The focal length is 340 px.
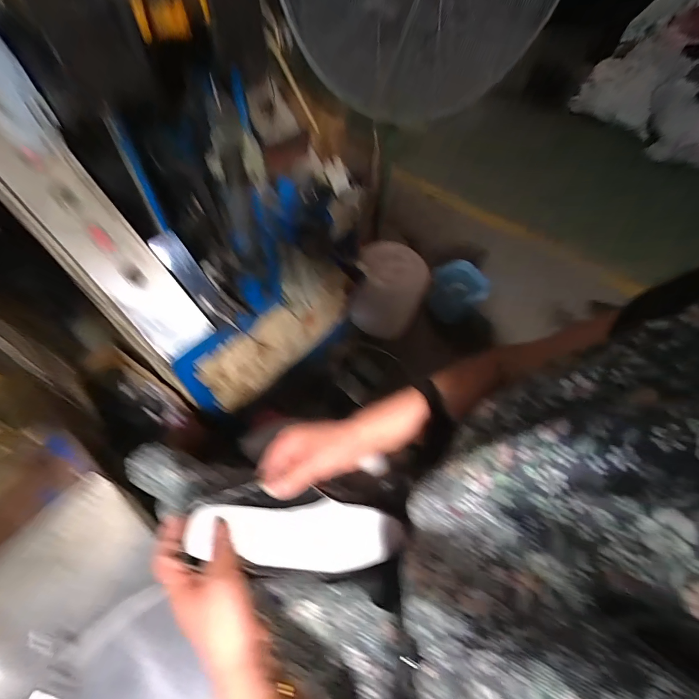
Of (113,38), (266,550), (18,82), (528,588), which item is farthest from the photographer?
(18,82)

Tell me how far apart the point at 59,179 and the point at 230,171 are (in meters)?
0.317

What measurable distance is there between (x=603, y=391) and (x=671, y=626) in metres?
0.129

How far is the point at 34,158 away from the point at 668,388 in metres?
0.952

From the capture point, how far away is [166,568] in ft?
1.043

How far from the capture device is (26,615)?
402mm

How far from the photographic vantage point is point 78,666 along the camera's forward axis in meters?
0.388

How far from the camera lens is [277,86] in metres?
0.850

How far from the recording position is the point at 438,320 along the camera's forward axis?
1575 mm

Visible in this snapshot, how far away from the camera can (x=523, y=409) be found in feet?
0.907

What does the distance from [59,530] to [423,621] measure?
0.483 meters

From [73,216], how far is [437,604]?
2.834 feet

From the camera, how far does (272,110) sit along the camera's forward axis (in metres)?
0.880

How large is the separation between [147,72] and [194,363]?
55.8cm

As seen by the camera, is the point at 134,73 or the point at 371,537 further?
the point at 134,73

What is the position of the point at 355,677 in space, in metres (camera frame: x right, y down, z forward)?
(0.006, 0.330, 0.345)

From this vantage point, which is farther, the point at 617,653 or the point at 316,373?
the point at 316,373

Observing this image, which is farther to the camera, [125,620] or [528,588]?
[125,620]

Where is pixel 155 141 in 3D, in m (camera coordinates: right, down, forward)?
(-0.493, -0.528, 0.871)

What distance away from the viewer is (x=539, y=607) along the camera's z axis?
196 mm

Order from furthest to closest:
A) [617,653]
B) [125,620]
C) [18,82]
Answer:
[18,82] → [125,620] → [617,653]

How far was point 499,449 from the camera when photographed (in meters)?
0.249

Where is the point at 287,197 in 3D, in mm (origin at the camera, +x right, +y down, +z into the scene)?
(-108, -267, 601)
